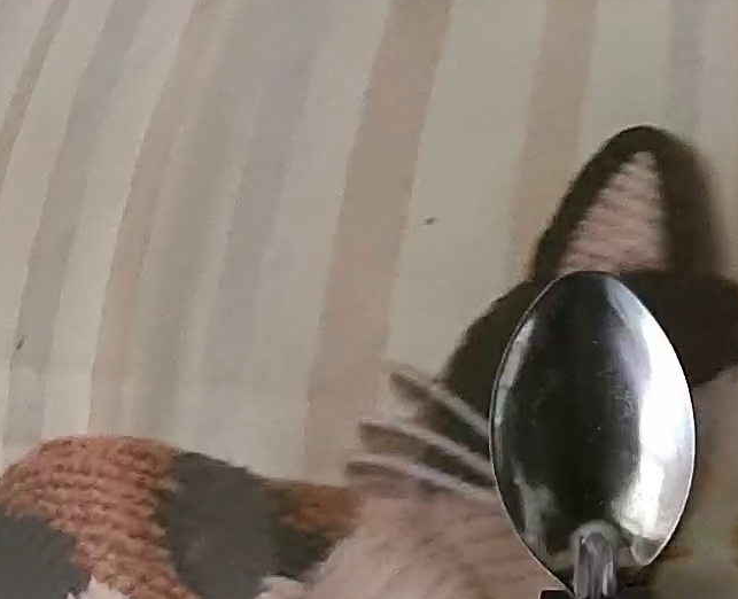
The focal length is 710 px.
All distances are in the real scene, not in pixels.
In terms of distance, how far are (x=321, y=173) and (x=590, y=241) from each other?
6.2 cm

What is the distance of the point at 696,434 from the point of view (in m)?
0.114

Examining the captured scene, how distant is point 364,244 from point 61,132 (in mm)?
116

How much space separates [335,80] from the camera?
0.163m

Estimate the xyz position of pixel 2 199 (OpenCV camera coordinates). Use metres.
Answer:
(-0.120, -0.036, 0.204)

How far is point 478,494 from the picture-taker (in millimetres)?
127

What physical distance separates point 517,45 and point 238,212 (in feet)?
0.238

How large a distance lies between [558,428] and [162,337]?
0.320ft

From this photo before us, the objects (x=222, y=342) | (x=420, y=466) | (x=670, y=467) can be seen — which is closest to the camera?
(x=670, y=467)

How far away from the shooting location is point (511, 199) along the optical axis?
13.9 centimetres

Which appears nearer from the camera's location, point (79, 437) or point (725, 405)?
point (725, 405)

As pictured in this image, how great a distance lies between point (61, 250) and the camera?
186 millimetres

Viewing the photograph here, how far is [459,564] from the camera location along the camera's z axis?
0.126 meters

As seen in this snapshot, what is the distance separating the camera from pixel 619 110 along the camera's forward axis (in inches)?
5.32

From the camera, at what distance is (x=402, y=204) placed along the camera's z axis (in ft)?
0.484

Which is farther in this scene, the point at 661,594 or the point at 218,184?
the point at 218,184

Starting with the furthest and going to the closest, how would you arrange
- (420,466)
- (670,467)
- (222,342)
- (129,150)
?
(129,150) → (222,342) → (420,466) → (670,467)

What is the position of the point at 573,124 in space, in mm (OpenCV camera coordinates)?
(40, -37, 138)

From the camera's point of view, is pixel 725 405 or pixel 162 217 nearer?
pixel 725 405

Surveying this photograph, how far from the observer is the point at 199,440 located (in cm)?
15.4

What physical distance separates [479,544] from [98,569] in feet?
0.324

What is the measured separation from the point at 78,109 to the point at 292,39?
2.92 inches

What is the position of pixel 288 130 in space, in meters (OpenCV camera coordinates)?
(-0.020, -0.040, 0.164)
